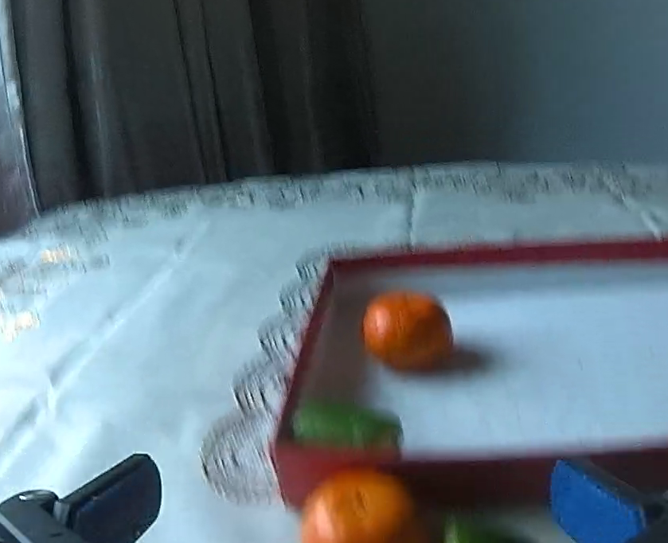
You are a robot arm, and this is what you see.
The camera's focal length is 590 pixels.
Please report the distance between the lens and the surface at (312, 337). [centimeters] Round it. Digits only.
30

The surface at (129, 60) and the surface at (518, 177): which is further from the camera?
surface at (129, 60)

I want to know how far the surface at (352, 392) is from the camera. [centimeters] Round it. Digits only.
29

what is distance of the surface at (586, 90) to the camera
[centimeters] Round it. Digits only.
112

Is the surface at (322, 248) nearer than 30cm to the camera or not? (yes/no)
No

